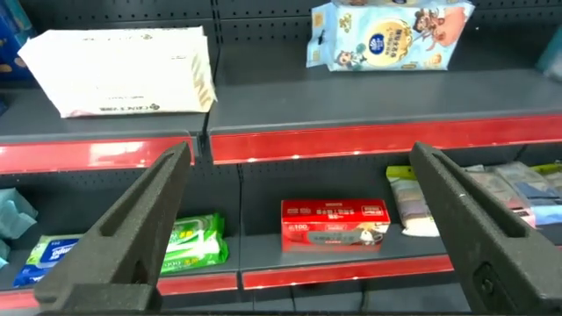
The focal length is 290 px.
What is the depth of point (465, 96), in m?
0.441
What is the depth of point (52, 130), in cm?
40.1
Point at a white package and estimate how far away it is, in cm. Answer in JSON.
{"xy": [108, 71], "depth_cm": 37.2}
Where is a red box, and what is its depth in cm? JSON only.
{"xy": [327, 225], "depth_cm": 63.8}
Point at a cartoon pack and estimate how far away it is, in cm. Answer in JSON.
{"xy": [373, 34], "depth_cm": 46.5}
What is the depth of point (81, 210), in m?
0.859
